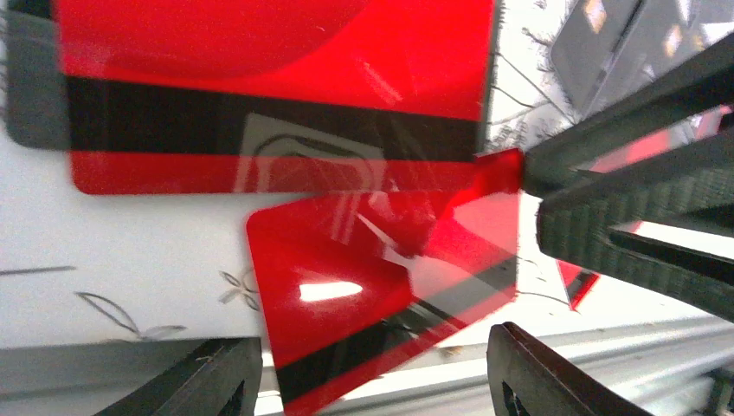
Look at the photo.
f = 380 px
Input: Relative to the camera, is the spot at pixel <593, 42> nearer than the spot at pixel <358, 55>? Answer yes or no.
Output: No.
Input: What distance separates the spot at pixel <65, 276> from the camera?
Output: Roughly 59 mm from the viewpoint.
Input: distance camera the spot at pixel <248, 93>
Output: The spot at pixel <248, 93> sits about 68 mm away.
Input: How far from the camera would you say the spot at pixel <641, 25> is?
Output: The spot at pixel <641, 25> sits about 140 mm away.
